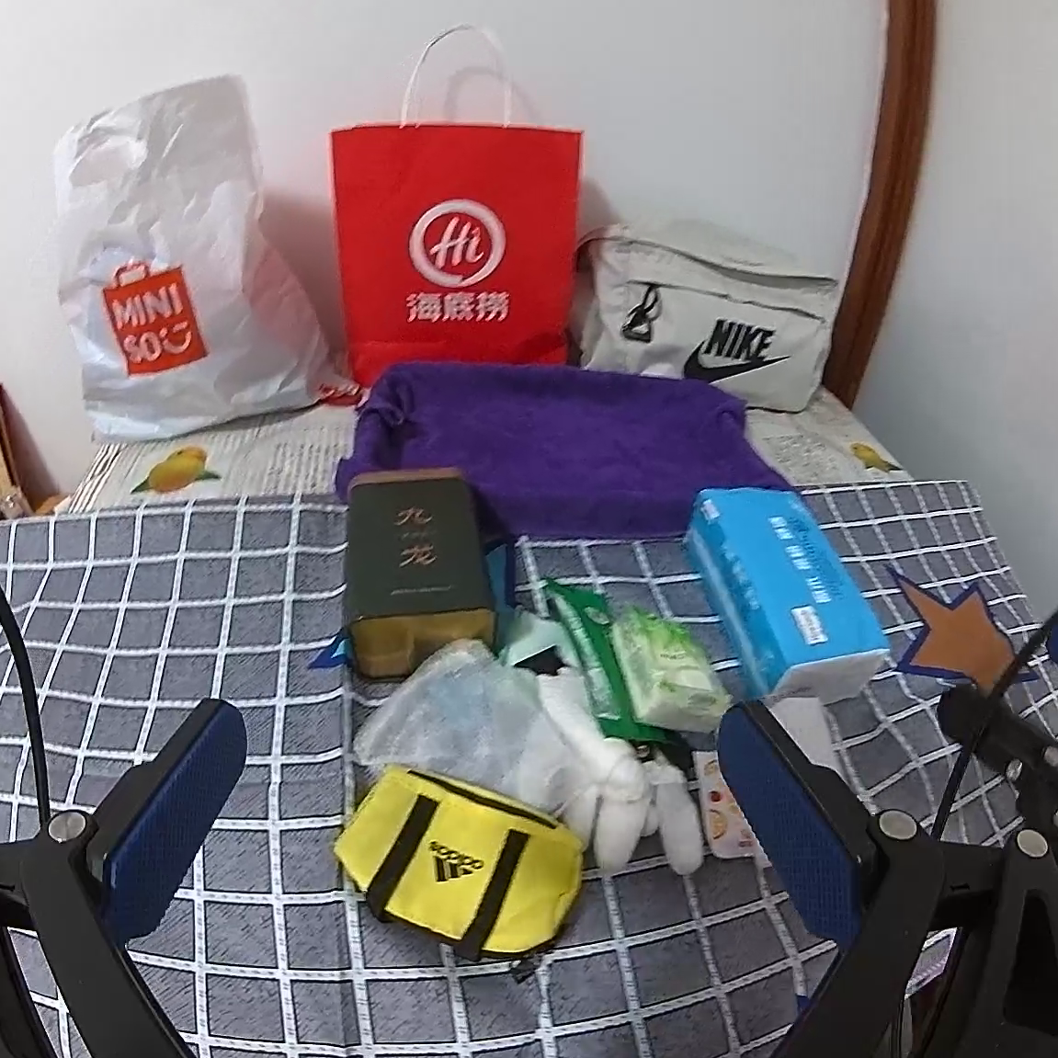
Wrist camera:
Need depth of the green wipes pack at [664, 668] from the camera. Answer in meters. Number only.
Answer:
0.287
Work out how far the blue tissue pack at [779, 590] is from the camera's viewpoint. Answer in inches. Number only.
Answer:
12.2
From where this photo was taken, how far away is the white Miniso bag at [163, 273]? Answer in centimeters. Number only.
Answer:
36.3
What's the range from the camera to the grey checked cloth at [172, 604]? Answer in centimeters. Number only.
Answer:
34.8
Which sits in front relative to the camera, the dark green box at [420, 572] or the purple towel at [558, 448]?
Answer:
dark green box
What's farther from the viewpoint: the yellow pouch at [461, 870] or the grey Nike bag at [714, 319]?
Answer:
grey Nike bag
